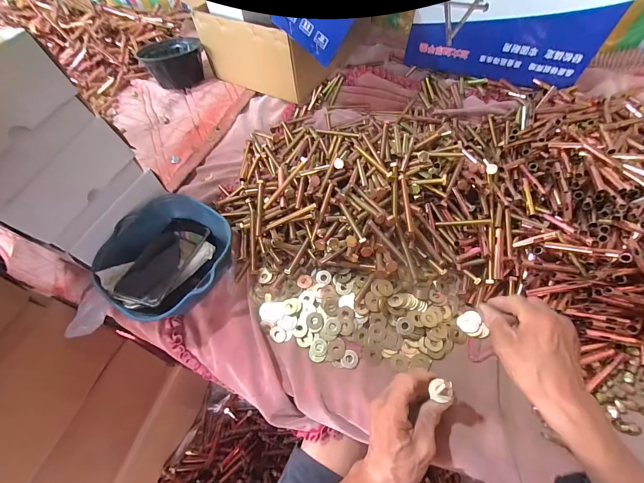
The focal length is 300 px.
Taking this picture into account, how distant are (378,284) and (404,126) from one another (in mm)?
384

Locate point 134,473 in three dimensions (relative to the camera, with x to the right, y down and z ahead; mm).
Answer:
(-391, 486, 628)

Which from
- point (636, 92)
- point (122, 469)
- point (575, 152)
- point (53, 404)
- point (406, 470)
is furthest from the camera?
point (636, 92)

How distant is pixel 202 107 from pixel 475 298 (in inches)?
28.56

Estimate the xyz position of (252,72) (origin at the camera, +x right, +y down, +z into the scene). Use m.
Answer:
(-0.169, -0.408, 0.725)

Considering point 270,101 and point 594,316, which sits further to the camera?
point 270,101

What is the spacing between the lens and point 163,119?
28.73 inches

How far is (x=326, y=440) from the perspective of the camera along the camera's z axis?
423mm

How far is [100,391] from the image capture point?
0.51 meters

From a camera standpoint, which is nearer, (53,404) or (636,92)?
(53,404)

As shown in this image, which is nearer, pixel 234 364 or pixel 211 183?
pixel 234 364

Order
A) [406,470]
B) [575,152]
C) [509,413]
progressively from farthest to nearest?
[575,152] > [509,413] > [406,470]

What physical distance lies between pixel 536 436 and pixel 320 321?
11.90 inches

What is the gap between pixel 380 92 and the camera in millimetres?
730

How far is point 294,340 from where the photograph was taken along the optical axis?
44.5cm

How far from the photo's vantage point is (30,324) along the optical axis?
38.8cm

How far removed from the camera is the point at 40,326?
1.314 ft

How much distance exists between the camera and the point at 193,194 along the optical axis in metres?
0.60

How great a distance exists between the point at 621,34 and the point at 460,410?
91.9cm

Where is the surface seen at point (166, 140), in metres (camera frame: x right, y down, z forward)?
(-0.354, -0.231, 0.686)

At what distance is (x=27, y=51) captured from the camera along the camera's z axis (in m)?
0.32

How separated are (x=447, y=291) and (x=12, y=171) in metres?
0.58

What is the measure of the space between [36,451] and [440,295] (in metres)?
0.60
